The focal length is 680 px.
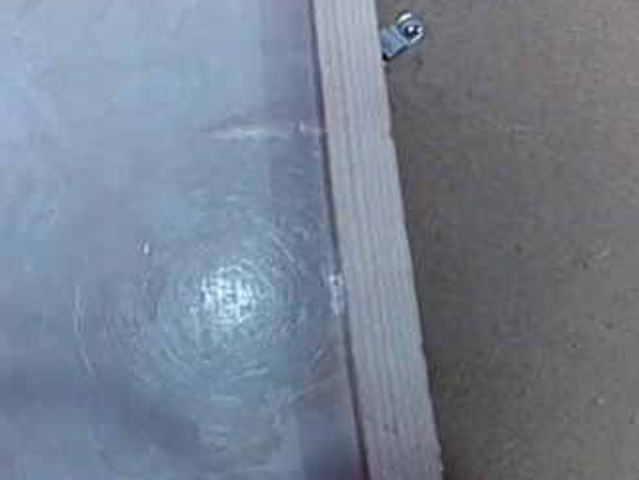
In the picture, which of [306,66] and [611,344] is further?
[306,66]

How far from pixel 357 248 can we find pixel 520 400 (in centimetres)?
5.2

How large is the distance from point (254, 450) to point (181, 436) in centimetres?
1.8

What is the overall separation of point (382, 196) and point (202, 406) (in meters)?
0.065

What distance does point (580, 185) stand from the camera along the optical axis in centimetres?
16.3

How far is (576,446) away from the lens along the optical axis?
5.85 inches

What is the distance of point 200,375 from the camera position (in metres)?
0.159

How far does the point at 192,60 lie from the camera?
17.9 centimetres

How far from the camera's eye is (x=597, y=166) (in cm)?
16.5

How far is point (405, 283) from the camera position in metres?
0.148

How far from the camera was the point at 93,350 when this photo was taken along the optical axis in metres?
0.159

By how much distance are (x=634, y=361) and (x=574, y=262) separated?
1.16 inches

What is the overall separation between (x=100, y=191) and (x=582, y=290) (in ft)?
0.406

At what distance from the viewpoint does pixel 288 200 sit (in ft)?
0.558

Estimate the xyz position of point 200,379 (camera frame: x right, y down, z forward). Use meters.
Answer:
(-0.029, 0.033, 0.158)

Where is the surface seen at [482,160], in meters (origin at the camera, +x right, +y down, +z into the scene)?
(0.040, -0.020, 0.164)

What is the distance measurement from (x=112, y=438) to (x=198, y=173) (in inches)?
2.70

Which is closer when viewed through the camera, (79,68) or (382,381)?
(382,381)

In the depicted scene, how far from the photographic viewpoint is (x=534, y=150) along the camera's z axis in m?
0.165

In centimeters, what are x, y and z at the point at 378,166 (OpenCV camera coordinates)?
(1.3, -1.7, 15.3)
